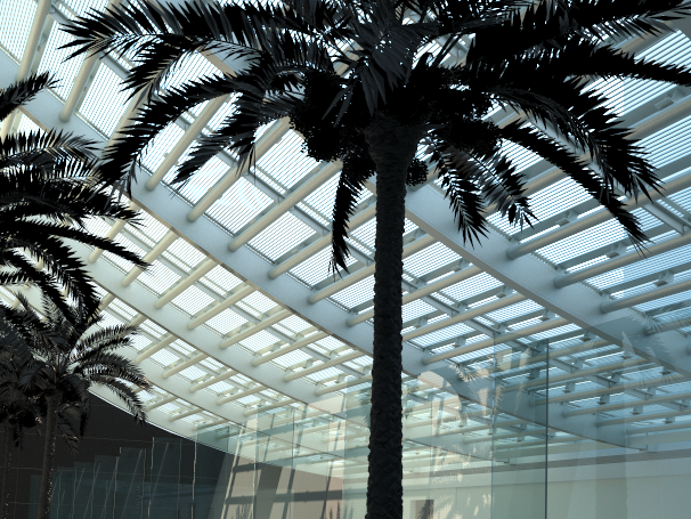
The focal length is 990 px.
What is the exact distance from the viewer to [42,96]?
762 inches

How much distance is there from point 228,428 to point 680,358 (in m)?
10.0

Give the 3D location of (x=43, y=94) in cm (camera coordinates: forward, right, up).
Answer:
(1937, -552, 296)

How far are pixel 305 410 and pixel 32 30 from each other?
8575mm

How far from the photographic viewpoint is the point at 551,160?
9038mm

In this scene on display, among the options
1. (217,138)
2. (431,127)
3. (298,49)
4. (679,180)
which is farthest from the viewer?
(679,180)

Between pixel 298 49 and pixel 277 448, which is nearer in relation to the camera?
pixel 298 49

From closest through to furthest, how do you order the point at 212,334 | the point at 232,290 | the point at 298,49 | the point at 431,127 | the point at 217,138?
the point at 298,49, the point at 431,127, the point at 217,138, the point at 232,290, the point at 212,334

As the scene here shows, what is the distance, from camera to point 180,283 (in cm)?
2330

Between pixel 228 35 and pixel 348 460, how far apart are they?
434 cm

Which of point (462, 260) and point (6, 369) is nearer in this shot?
point (462, 260)

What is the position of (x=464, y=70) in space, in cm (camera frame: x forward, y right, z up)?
(922, 108, 167)

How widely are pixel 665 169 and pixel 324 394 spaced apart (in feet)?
49.9

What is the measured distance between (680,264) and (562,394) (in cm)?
766

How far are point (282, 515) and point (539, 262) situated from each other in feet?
19.4

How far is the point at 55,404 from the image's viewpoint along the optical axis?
25.1m

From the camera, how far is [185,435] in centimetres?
3729

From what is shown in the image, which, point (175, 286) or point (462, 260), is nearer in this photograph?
point (462, 260)

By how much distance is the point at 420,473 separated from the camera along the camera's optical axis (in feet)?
31.4

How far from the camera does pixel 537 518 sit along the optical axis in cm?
755

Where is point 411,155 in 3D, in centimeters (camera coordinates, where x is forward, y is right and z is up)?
(843, 55, 84)

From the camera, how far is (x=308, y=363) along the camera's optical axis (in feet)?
82.8

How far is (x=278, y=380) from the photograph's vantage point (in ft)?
86.5
